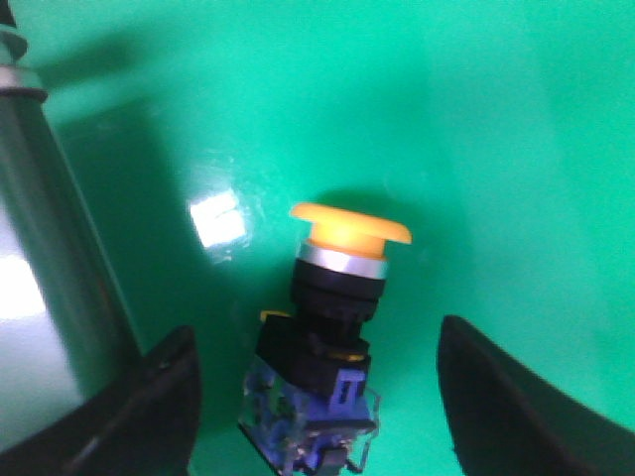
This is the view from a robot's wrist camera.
Operator: Given the wrist camera frame, should the end effector be moved up or down to point directly at the button at (x=341, y=269)?
Robot: up
Operator: Teleop check — nudging the hand 10 mm forward, would it still be short of the button at (x=341, y=269)? Answer yes or no.
Robot: yes
Operator: Which side of the fingers is the button at (x=341, y=269) on, and how far over (millimeters)? Roughly is fine.
Robot: right: 4 mm
